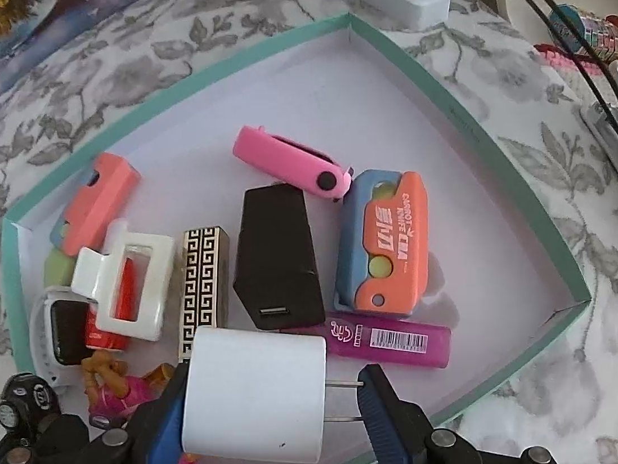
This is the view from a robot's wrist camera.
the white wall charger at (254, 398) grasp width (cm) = 4.1
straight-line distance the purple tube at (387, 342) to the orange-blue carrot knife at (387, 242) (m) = 0.043
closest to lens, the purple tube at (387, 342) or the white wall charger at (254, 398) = white wall charger
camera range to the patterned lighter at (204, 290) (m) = 0.160
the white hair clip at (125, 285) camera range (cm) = 16.3
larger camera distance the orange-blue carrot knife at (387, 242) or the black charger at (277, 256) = orange-blue carrot knife
